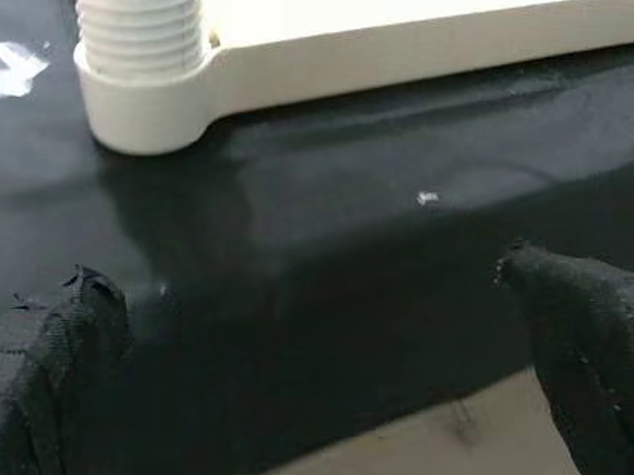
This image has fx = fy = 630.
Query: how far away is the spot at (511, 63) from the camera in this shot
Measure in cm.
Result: 35.0 cm
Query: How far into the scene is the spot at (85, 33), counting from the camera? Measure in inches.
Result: 8.6 in
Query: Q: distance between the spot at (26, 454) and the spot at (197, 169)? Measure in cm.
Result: 19.1 cm
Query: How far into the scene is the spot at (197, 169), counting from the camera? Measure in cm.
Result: 25.2 cm
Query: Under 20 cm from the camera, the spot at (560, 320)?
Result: yes
